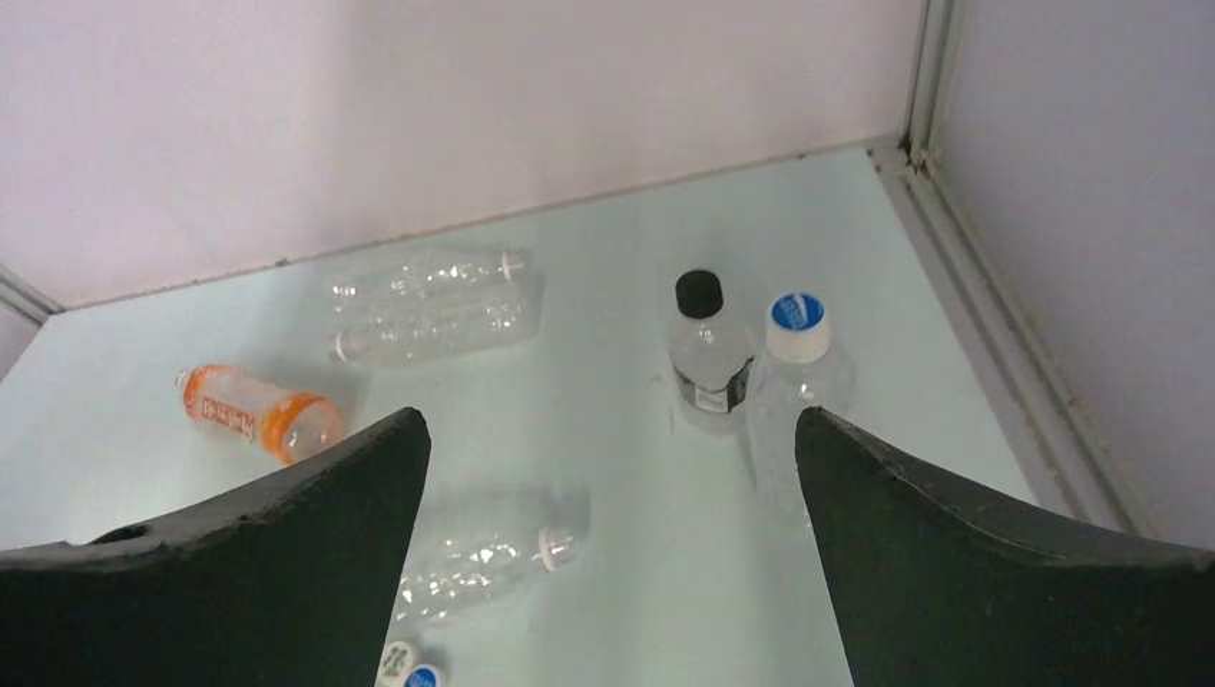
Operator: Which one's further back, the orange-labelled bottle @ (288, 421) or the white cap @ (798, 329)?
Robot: the orange-labelled bottle
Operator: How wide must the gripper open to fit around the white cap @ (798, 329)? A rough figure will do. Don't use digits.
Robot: three centimetres
